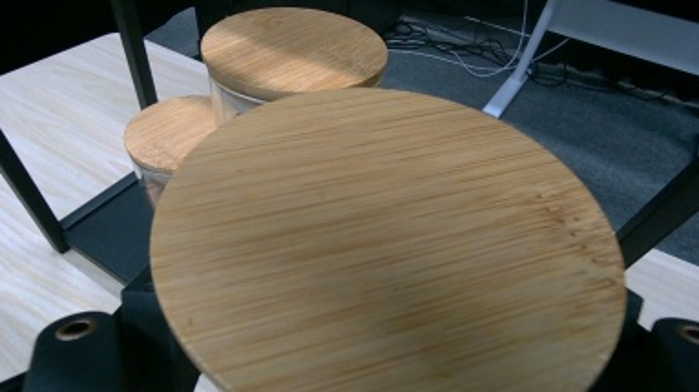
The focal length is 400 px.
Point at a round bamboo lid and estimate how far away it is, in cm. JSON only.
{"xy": [391, 254], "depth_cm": 6.6}
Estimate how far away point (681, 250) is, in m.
1.18
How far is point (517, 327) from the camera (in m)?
0.06
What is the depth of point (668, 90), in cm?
174.9
